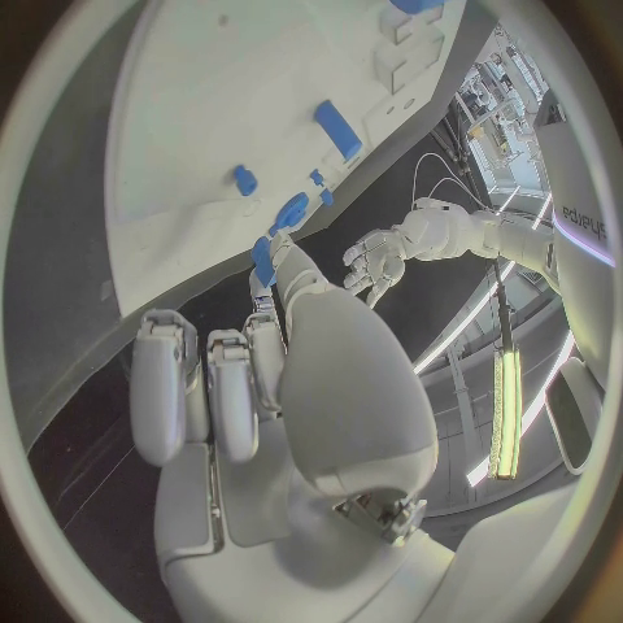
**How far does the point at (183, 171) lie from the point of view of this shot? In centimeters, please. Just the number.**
6.5

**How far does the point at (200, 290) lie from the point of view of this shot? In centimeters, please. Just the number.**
25.5

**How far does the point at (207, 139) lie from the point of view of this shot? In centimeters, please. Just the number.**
6.1

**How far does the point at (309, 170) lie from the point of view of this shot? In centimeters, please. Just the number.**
20.0

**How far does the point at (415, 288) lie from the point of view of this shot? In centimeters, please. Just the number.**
98.4

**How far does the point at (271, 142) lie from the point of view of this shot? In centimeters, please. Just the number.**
9.7

